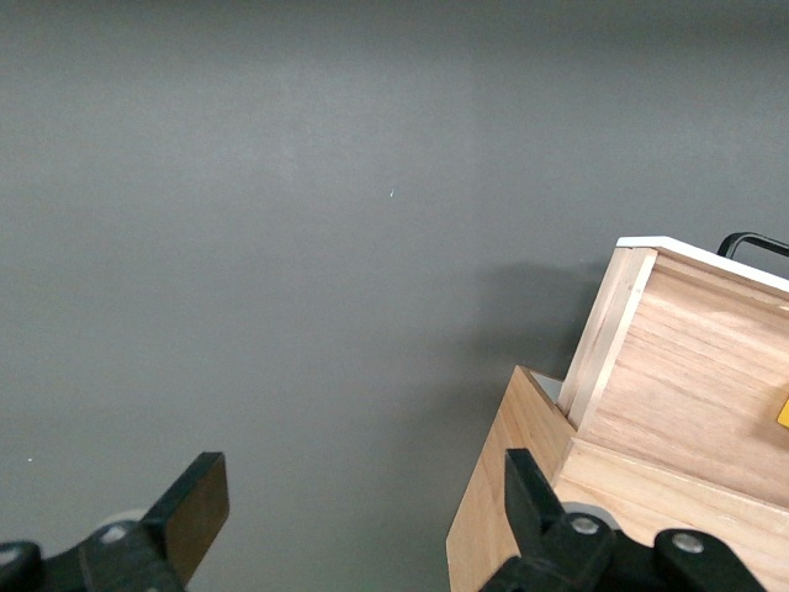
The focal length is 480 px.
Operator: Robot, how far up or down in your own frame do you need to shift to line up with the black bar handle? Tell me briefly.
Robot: Around 92 millimetres up, I think.
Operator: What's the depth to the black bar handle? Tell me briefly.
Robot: It's about 412 millimetres away.
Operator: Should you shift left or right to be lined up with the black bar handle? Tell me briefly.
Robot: Right, as far as I can tell.
